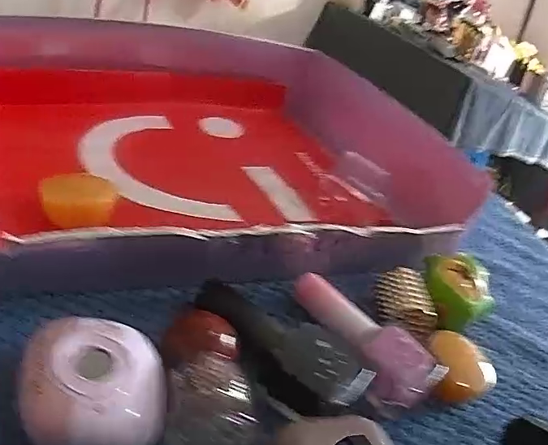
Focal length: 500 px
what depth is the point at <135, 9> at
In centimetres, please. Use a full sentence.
Seen from the camera, the point at <135, 9> lies at a depth of 135.6 cm.
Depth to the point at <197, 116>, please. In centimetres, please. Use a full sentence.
In this image, the depth of the point at <197, 116> is roughly 39.0 cm.
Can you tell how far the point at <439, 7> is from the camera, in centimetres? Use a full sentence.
In camera coordinates, the point at <439, 7> has a depth of 171.6 cm.
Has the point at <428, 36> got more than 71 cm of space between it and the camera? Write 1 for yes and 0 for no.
1
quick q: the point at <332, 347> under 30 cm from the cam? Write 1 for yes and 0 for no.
1
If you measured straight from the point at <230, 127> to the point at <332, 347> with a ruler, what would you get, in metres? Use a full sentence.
In the real scene, the point at <230, 127> and the point at <332, 347> are separated by 0.239 m, point to point.
